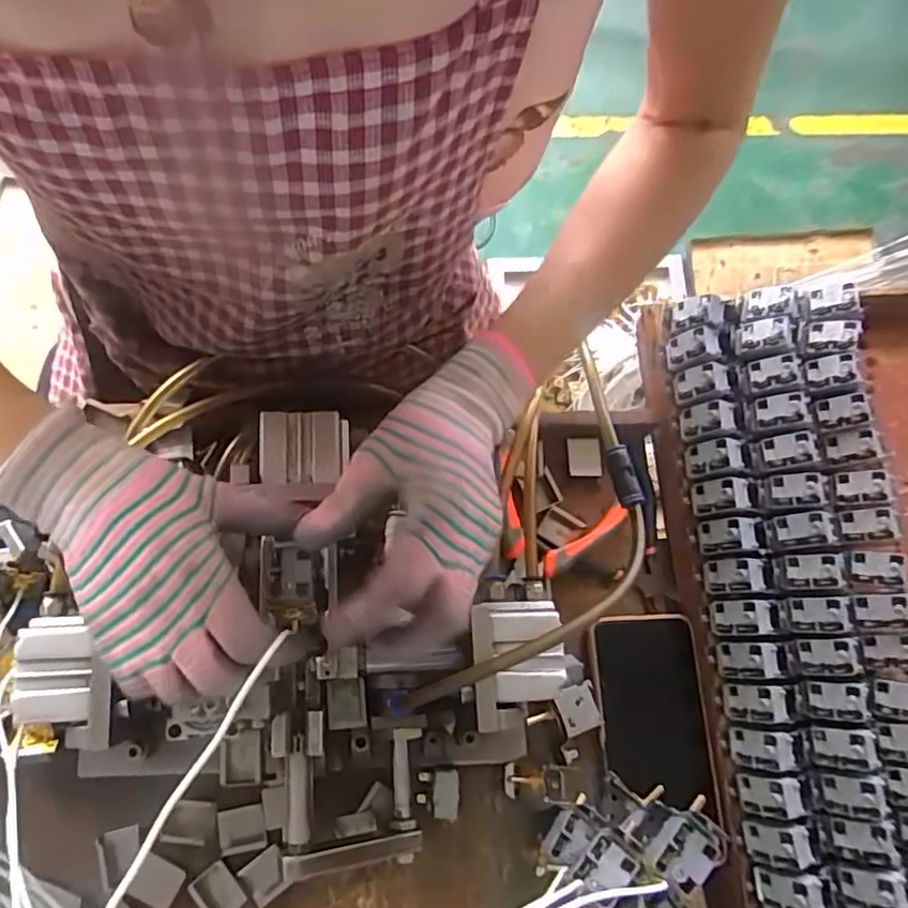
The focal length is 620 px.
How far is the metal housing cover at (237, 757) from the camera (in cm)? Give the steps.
Edge pixels: (241, 729), (241, 786)
Physical size ≈ 3.8 cm
Size in the image = 786 - 729 = 57 px
Depth = focal length · physical size / size in the image = 620 · 3.8 / 57 = 41.3 cm
